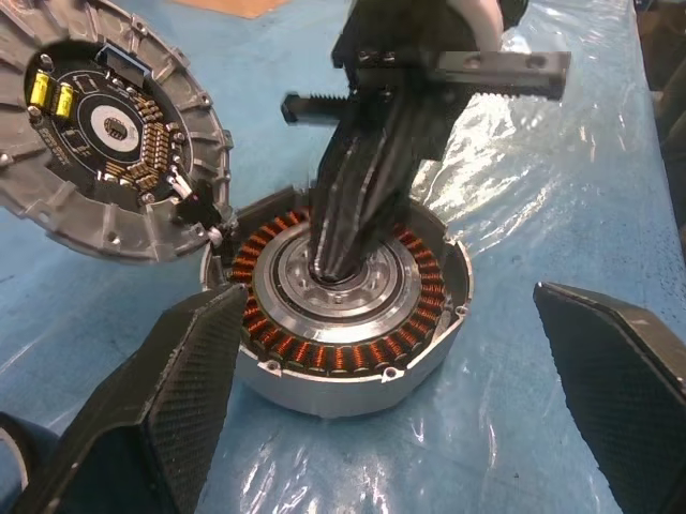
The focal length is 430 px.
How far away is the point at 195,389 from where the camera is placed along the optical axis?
0.236ft

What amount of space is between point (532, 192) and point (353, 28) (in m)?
0.14

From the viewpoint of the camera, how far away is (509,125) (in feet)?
0.92

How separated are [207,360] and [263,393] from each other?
60 millimetres

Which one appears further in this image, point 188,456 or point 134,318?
point 134,318

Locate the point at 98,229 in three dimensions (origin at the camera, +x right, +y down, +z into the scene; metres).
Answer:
(-0.066, -0.009, 0.113)

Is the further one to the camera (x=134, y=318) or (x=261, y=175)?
(x=261, y=175)

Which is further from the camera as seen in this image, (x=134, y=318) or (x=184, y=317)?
(x=134, y=318)

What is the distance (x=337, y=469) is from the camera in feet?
0.42

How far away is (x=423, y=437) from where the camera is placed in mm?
135

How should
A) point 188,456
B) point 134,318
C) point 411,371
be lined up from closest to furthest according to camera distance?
point 188,456
point 411,371
point 134,318

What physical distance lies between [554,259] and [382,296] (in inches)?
3.94

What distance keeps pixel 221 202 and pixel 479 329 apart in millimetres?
110

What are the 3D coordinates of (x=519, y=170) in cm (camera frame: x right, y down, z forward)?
(10.3, -5.3, 24.3)

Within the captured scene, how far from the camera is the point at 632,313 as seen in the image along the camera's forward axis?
0.238ft

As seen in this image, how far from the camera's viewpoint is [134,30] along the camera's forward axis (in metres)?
0.14

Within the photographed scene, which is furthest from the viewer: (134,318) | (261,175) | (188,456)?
(261,175)

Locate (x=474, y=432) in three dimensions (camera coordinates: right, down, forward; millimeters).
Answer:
(43, 56, 136)

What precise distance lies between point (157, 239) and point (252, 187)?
97 mm

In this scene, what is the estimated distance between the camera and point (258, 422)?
136 mm

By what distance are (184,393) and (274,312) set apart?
0.227 feet

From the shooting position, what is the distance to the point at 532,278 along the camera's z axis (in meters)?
0.18

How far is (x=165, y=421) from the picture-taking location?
0.06 meters
